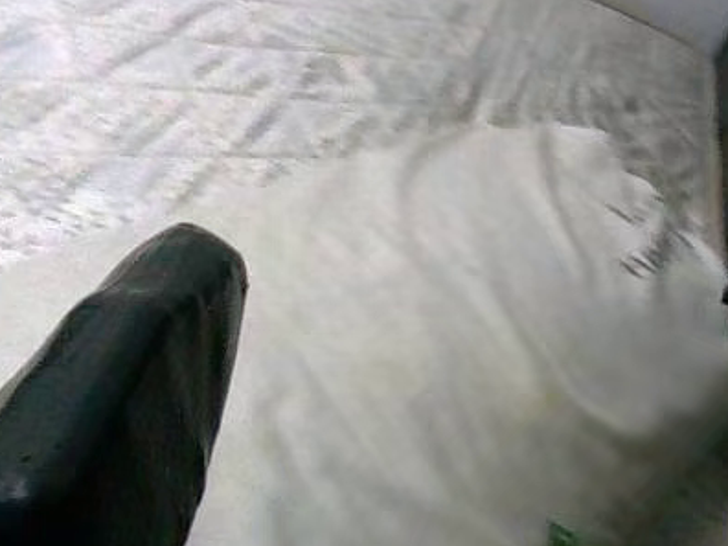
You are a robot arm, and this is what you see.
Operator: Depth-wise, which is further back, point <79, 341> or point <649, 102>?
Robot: point <649, 102>
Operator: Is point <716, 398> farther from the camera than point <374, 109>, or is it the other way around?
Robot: point <374, 109>
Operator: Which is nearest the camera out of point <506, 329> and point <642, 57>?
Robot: point <506, 329>
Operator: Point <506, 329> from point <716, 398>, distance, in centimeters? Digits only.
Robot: 17.0
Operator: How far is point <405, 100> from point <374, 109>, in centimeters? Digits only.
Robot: 5.1
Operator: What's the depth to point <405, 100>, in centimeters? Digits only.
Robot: 82.6
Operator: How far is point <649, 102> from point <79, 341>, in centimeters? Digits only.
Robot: 103.7
